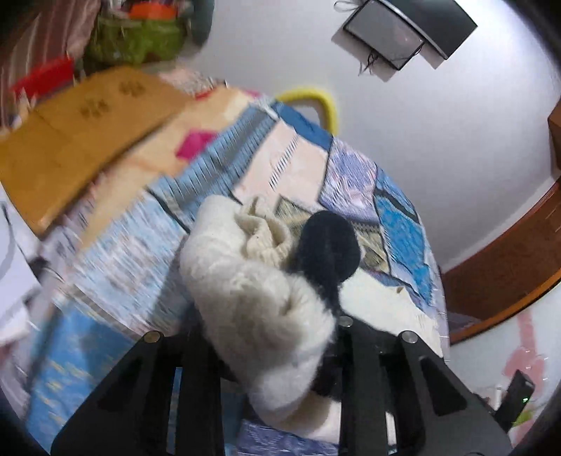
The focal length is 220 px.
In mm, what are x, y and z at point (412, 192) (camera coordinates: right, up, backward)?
(1036, 267, -1458)

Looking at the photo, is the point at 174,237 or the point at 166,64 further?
the point at 166,64

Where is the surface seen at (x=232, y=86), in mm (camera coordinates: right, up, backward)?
(-315, 920, -1175)

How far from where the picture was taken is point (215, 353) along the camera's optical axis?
6.9cm

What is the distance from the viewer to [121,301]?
15.9 centimetres

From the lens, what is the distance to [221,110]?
440 mm

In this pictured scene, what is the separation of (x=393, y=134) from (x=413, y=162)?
275mm

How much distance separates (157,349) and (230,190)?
321mm

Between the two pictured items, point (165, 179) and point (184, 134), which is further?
point (184, 134)

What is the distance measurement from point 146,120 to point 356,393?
0.53m

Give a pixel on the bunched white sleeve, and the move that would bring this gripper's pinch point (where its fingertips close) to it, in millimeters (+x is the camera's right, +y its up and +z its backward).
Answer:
(245, 280), offset (-14, 13, 47)

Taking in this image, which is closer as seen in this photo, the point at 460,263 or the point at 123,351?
the point at 123,351

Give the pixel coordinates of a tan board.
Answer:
(70, 140)

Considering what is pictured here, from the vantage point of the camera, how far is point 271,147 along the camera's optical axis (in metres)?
0.47

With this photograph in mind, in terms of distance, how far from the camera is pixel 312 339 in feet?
0.23

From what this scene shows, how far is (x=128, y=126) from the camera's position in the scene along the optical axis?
1.071 ft

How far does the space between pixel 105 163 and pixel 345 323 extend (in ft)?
1.35

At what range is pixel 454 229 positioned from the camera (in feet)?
5.19

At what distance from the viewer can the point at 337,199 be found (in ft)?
1.64
